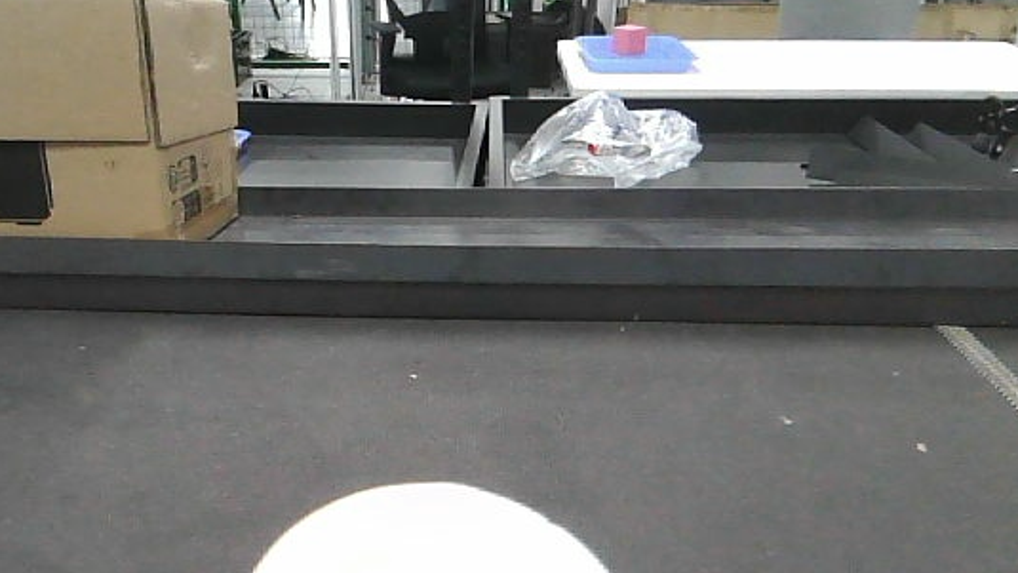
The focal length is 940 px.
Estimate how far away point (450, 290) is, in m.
0.883
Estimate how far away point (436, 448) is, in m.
0.718
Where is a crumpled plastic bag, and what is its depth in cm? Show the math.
Location: (607, 141)
Endpoints: (531, 136), (700, 145)
Size in pixels = sqrt((700 - 531)^2 + (145 - 136)^2) = 169 px
Real size: about 26.5 cm
Distance from the camera = focal length * real size / size in pixels = 940 * 26.5 / 169 = 147.4 cm
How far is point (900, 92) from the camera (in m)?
1.772
